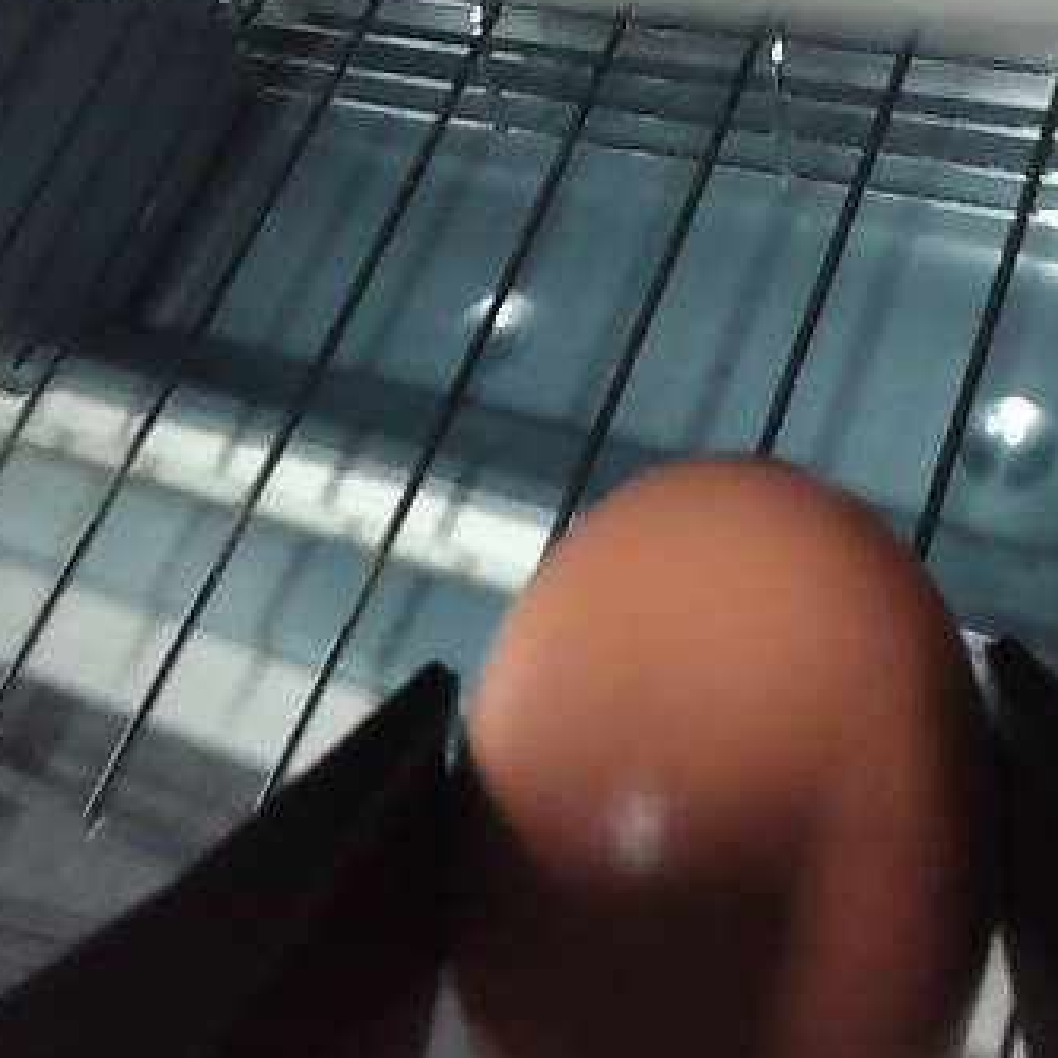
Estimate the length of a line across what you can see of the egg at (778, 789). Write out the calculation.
Physical size ≈ 3.7 cm
Endpoints: (462, 789), (989, 789)
Size in pixels = 989 - 462 = 527 px
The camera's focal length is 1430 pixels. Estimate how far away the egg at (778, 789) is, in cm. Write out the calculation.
Depth = focal length * physical size / size in pixels = 1430 * 3.7 / 527 = 10.0 cm
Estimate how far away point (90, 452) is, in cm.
26.2
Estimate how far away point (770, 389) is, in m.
0.25
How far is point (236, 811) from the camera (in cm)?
26.7
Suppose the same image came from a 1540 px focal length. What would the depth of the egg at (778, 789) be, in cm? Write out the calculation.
Depth = focal length * physical size / size in pixels = 1540 * 3.7 / 527 = 10.8 cm
